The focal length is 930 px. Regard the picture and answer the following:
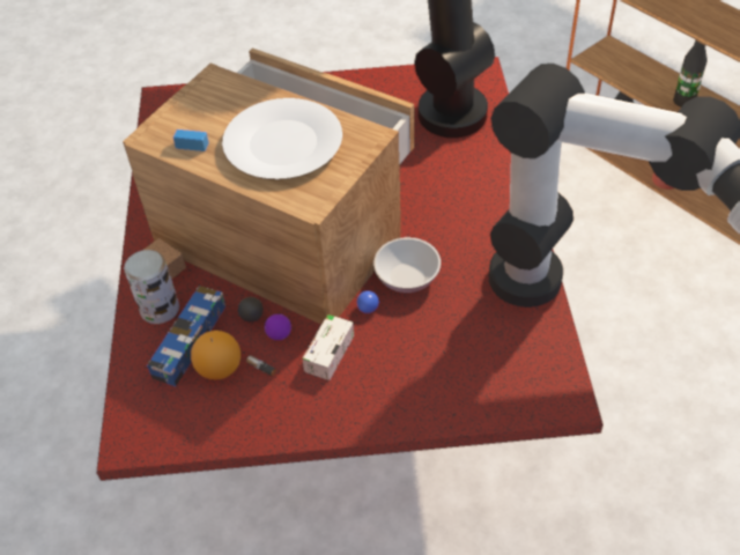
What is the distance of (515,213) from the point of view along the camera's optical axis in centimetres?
145.6

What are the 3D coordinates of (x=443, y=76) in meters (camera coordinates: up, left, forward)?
(0.377, -0.138, 1.747)

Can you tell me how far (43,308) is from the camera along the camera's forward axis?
98.21 inches

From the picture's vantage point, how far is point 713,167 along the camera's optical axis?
4.257 feet

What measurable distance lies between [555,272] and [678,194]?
1.255 metres

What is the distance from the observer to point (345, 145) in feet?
4.849

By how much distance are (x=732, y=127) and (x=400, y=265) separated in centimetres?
58.9

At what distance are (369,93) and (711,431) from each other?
120.1cm

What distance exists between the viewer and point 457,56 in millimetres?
1722

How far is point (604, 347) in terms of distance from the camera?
92.16 inches

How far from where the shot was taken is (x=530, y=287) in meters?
1.552

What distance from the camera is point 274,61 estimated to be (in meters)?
1.660

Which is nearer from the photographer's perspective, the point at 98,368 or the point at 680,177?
the point at 680,177

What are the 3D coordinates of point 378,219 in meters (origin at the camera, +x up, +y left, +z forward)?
(0.098, -0.015, 1.560)

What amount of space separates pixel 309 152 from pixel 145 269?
0.326m

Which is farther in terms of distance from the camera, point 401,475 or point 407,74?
point 401,475

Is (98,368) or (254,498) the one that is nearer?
(254,498)

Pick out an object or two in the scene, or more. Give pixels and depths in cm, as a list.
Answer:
- block (191,140): 146.6 cm
- box (328,347): 148.5 cm
- can (152,286): 150.0 cm
- ball (367,302): 154.9 cm
